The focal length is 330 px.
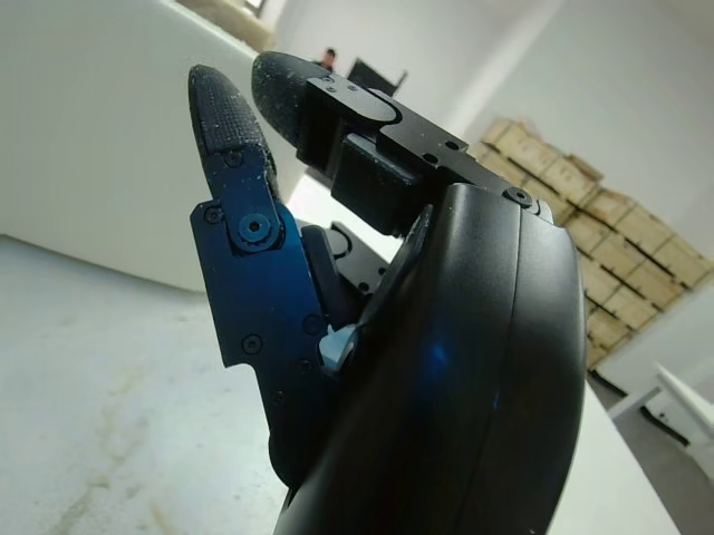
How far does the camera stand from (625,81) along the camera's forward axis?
2.690 m

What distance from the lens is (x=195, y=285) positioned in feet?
0.866

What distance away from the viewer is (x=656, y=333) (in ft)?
9.193

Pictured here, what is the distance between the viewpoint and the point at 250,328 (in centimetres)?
7.2

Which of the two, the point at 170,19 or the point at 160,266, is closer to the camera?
the point at 170,19

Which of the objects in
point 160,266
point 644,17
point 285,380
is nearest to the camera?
point 285,380

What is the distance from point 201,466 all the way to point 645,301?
364.5cm

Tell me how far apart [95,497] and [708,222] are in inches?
157.92

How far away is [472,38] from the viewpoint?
311.3 centimetres

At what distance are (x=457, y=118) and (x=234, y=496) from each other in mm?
3675

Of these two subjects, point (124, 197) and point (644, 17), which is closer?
point (124, 197)

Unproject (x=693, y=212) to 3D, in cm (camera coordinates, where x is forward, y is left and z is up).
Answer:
(269.2, -288.0, 40.8)

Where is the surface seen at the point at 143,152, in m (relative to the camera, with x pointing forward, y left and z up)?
(0.203, 0.123, 0.067)

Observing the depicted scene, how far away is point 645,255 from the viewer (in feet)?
8.697

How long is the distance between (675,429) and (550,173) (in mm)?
2363

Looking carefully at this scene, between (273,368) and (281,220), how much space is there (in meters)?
0.033

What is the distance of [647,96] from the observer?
2.661m

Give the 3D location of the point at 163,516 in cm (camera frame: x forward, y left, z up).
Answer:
(15.6, 8.6, -12.1)

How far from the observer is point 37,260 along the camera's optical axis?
221 millimetres

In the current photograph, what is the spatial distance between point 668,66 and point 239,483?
12.962 ft

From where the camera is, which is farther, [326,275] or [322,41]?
[322,41]

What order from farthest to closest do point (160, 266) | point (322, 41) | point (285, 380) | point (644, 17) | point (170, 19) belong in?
1. point (322, 41)
2. point (644, 17)
3. point (160, 266)
4. point (170, 19)
5. point (285, 380)

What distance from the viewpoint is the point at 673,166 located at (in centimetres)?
268.9
